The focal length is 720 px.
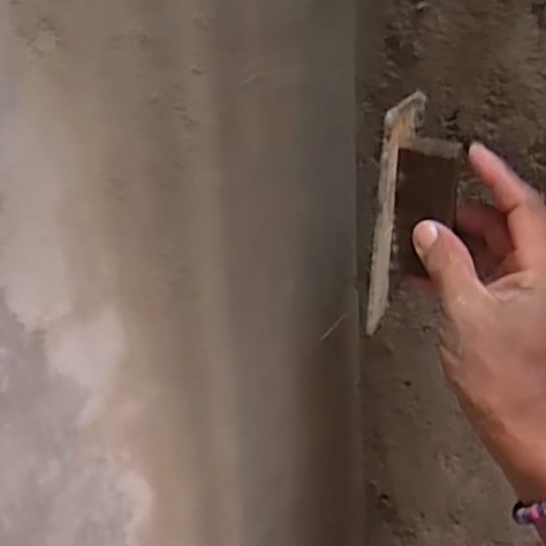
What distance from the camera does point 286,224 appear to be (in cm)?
42.2

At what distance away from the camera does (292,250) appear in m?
0.438

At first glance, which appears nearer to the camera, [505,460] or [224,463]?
[505,460]

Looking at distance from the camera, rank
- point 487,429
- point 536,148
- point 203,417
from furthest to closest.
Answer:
point 203,417 → point 536,148 → point 487,429

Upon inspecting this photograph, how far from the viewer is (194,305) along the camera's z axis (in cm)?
38.7

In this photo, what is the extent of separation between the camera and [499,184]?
35.3 centimetres

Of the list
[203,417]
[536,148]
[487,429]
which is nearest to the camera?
[487,429]

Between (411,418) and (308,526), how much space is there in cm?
12.2

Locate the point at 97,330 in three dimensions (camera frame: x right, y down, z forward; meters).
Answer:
(-0.079, 0.026, 0.341)

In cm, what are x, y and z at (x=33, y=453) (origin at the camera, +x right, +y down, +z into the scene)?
(-10.4, 8.0, 33.8)

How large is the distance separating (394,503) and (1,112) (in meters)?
0.488

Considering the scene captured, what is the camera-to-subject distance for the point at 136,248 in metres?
0.344

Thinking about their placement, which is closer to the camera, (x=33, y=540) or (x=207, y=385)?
(x=33, y=540)

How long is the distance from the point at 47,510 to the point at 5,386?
0.260 feet

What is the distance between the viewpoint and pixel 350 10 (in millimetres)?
396

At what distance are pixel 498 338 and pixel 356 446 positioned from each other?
291 millimetres

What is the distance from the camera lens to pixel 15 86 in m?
0.268

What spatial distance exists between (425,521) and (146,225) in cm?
41.6

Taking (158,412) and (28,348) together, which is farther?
(158,412)

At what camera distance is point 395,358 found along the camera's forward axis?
1.777 ft

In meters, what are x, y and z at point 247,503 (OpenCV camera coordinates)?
(-0.017, 0.159, 0.506)

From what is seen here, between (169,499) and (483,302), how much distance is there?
22.0cm

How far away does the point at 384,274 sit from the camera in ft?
1.290
